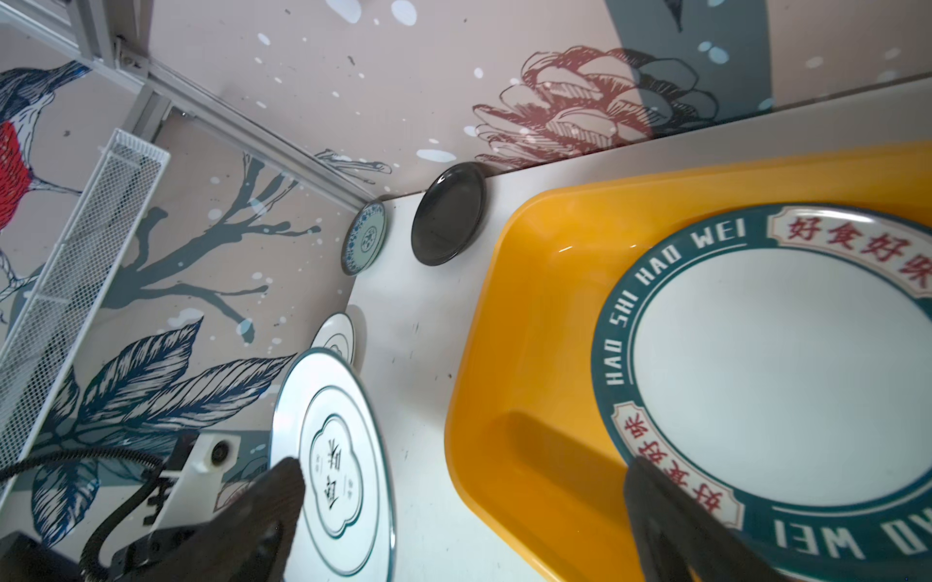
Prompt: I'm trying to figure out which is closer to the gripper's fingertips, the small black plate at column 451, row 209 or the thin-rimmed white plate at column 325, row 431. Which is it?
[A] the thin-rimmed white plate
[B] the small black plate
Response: A

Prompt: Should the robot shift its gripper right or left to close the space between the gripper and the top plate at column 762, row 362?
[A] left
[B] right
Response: B

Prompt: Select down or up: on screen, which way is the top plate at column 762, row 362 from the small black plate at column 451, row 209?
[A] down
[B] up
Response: A

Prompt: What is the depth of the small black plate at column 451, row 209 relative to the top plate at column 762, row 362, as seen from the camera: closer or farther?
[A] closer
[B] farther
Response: B

